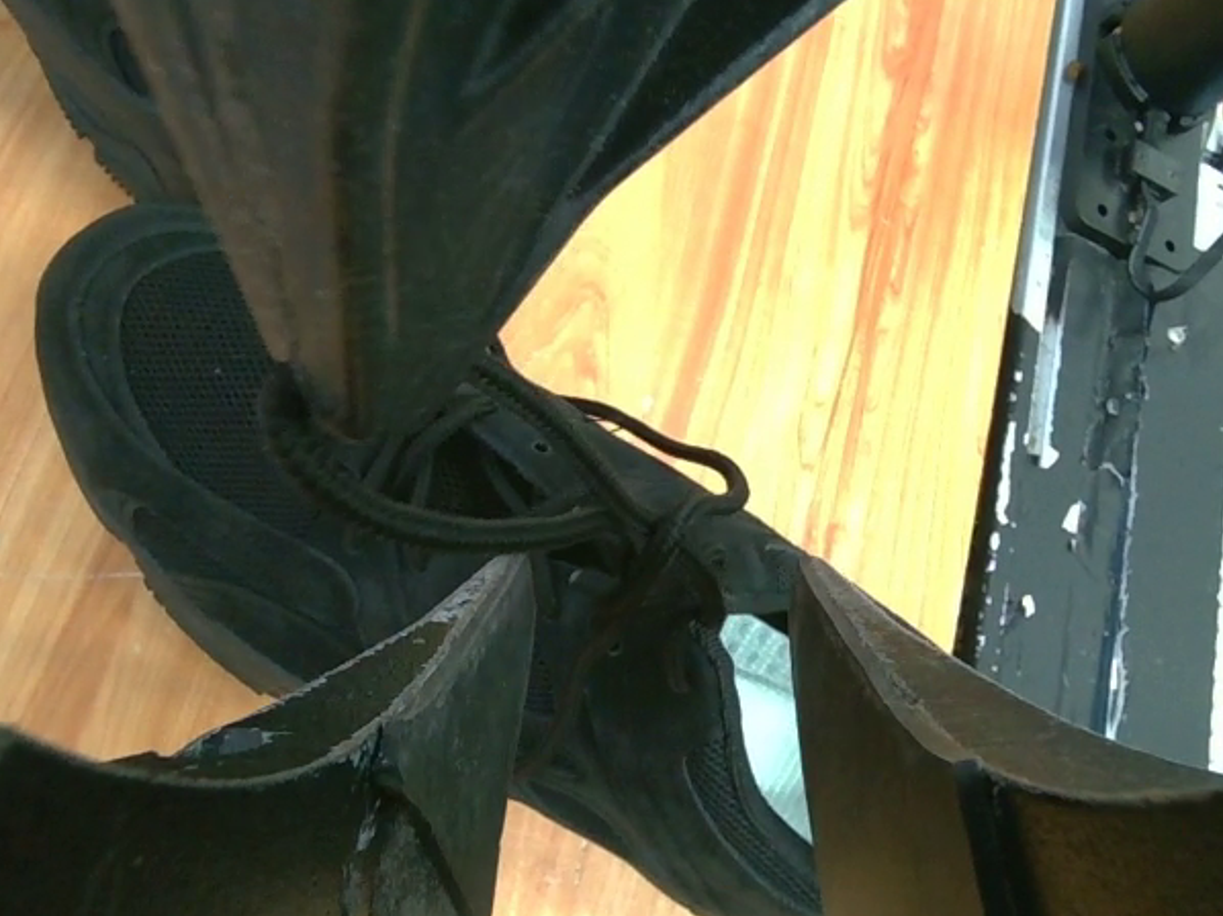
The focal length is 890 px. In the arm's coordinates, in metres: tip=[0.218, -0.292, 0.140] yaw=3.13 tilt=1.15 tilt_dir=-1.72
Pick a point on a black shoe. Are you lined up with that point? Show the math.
Black shoe: at (283, 583)
Where the gripper would land if lowered vertically: (611, 590)
Error right in the image ≈ -0.066 m
Error up in the image ≈ 0.001 m
Image right, in the arm's axes = (cos(yaw), sin(yaw)) = (cos(3.13), sin(3.13)) = (-1.000, 0.012)
Image up, in the arm's axes = (-sin(yaw), cos(yaw)) = (-0.012, -1.000)
Move = error right × image right + error up × image up = -0.066 × (-1.000, 0.012) + 0.001 × (-0.012, -1.000) = (0.066, -0.002) m
Goal = tip + move = (0.218, -0.292) + (0.066, -0.002) = (0.284, -0.294) m
Length of the move = √(0.066² + (-0.002)²) = 0.066 m
Lined up (within 0.02 m)? 0.066 ≥ 0.02, so no
